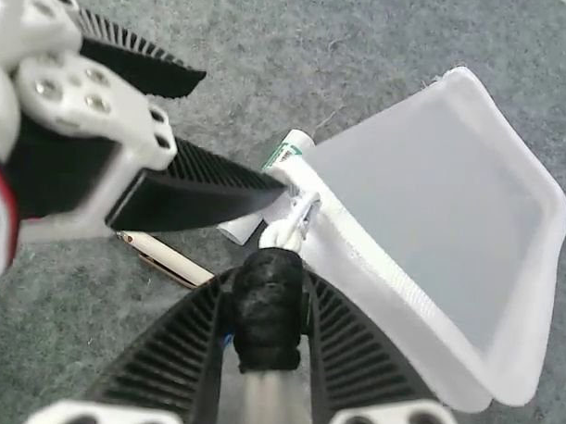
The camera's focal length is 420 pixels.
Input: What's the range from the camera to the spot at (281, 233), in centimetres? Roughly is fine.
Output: 14 centimetres
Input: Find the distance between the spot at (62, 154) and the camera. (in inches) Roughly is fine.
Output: 4 inches
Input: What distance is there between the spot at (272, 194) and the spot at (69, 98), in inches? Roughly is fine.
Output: 3 inches
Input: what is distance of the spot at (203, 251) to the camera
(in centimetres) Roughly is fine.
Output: 26 centimetres
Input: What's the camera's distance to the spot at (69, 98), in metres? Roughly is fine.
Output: 0.09 metres
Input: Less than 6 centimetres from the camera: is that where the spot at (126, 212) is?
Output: no
